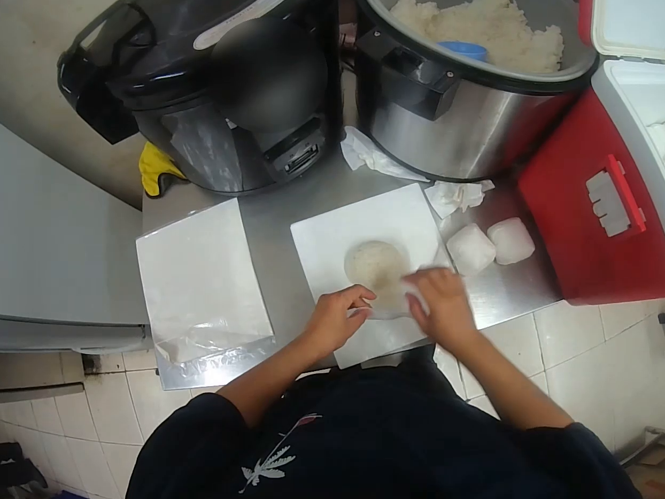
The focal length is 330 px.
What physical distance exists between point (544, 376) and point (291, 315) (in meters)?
1.282

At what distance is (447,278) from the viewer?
1.347 ft

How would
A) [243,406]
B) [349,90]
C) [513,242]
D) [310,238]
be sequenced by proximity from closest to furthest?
[243,406], [513,242], [310,238], [349,90]

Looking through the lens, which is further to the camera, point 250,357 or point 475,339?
point 250,357

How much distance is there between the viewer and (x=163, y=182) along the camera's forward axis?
638mm

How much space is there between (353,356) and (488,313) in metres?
0.256

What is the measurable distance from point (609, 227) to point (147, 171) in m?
0.839

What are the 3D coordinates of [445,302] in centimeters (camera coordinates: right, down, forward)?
(13.7, 6.6, 38.4)

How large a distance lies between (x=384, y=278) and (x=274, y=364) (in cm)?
22.4

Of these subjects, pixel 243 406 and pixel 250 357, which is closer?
pixel 243 406

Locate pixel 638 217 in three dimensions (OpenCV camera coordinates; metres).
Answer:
(0.351, -0.038, 0.258)

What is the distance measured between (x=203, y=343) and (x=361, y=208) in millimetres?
387

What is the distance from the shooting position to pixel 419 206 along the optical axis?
59.1cm

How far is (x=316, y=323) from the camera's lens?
0.431 m

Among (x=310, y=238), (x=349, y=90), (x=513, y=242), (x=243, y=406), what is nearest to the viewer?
(x=243, y=406)

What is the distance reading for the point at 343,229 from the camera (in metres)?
0.600

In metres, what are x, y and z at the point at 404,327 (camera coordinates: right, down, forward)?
(0.121, 0.134, 0.546)

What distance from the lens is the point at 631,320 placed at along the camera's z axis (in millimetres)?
1161

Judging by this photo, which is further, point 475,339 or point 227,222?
point 227,222

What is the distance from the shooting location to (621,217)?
286mm

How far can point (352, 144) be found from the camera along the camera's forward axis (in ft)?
1.854

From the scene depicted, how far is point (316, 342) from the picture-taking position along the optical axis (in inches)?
16.32

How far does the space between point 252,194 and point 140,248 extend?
10.84 inches
